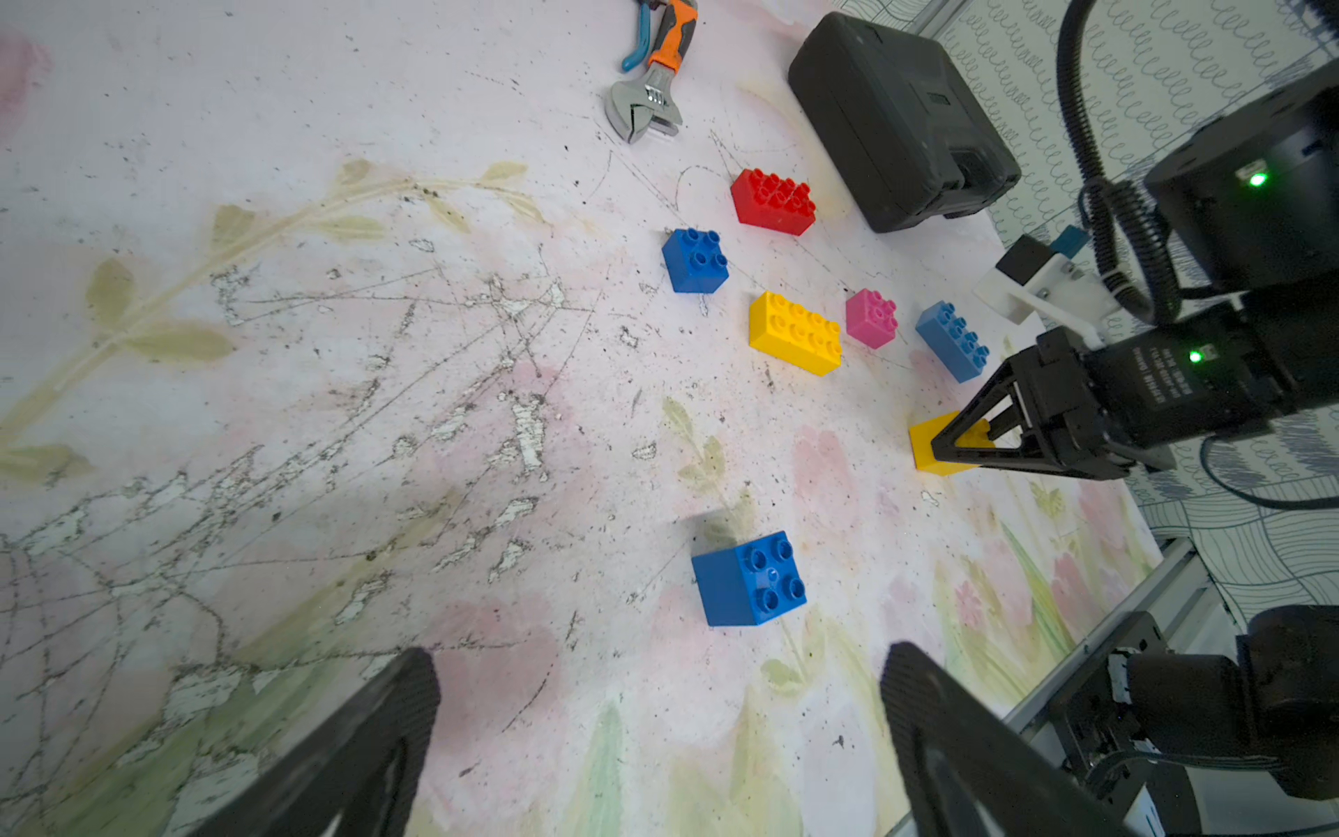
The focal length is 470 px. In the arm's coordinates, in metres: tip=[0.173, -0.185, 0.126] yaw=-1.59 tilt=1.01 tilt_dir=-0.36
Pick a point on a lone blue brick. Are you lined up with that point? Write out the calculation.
Lone blue brick: pixel (748, 577)
Spot straight below the gripper: (526, 664)
Error right in the image ~ 0.083 m
Error up in the image ~ 0.032 m
Image right, in the arm's axes = (cos(yaw), sin(yaw)) = (cos(-1.59), sin(-1.59)) = (-0.019, -1.000)
Image up, in the arm's axes = (-sin(yaw), cos(yaw)) = (1.000, -0.019)
Move = error right * image right + error up * image up = 0.083 * (-0.019, -1.000) + 0.032 * (1.000, -0.019) = (0.030, -0.084) m
Target = tip + move = (0.173, -0.185) + (0.030, -0.084) = (0.203, -0.269) m
Distance to move = sqrt(0.030**2 + (-0.084)**2) = 0.089 m
Lined up (within 0.02 m)? 0.089 >= 0.02, so no
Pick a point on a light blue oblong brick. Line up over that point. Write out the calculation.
Light blue oblong brick: pixel (950, 340)
Spot straight below the gripper: (526, 664)
Error right in the image ~ 0.335 m
Error up in the image ~ 0.231 m
Image right, in the arm's axes = (cos(yaw), sin(yaw)) = (cos(-1.59), sin(-1.59)) = (-0.019, -1.000)
Image up, in the arm's axes = (-sin(yaw), cos(yaw)) = (1.000, -0.019)
Move = error right * image right + error up * image up = 0.335 * (-0.019, -1.000) + 0.231 * (1.000, -0.019) = (0.225, -0.339) m
Target = tip + move = (0.173, -0.185) + (0.225, -0.339) = (0.398, -0.524) m
Distance to move = sqrt(0.225**2 + (-0.339)**2) = 0.407 m
Lined up before the move (within 0.02 m)? 0.407 >= 0.02, so no
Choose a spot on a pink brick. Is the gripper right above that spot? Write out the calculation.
Pink brick: pixel (872, 318)
Spot straight below the gripper: (526, 664)
Error right in the image ~ 0.230 m
Error up in the image ~ 0.217 m
Image right, in the arm's axes = (cos(yaw), sin(yaw)) = (cos(-1.59), sin(-1.59)) = (-0.019, -1.000)
Image up, in the arm's axes = (-sin(yaw), cos(yaw)) = (1.000, -0.019)
Move = error right * image right + error up * image up = 0.230 * (-0.019, -1.000) + 0.217 * (1.000, -0.019) = (0.213, -0.234) m
Target = tip + move = (0.173, -0.185) + (0.213, -0.234) = (0.386, -0.419) m
Distance to move = sqrt(0.213**2 + (-0.234)**2) = 0.316 m
Lined up (within 0.02 m)? 0.316 >= 0.02, so no
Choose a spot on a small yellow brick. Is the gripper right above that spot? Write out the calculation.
Small yellow brick: pixel (923, 436)
Spot straight below the gripper: (526, 664)
Error right in the image ~ 0.279 m
Error up in the image ~ 0.140 m
Image right, in the arm's axes = (cos(yaw), sin(yaw)) = (cos(-1.59), sin(-1.59)) = (-0.019, -1.000)
Image up, in the arm's axes = (-sin(yaw), cos(yaw)) = (1.000, -0.019)
Move = error right * image right + error up * image up = 0.279 * (-0.019, -1.000) + 0.140 * (1.000, -0.019) = (0.135, -0.282) m
Target = tip + move = (0.173, -0.185) + (0.135, -0.282) = (0.308, -0.467) m
Distance to move = sqrt(0.135**2 + (-0.282)**2) = 0.313 m
Lined up (within 0.02 m)? 0.313 >= 0.02, so no
